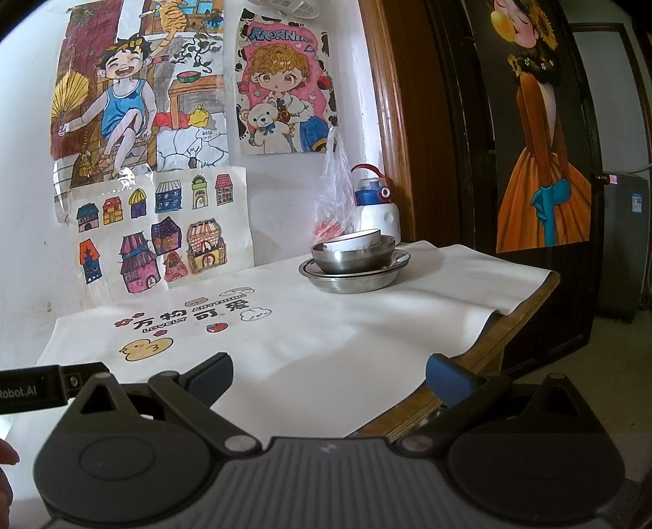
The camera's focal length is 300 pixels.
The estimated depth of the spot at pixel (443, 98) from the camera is 700 mm.
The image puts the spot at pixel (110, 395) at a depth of 63 mm.
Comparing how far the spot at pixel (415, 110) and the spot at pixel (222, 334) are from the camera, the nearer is the spot at pixel (222, 334).
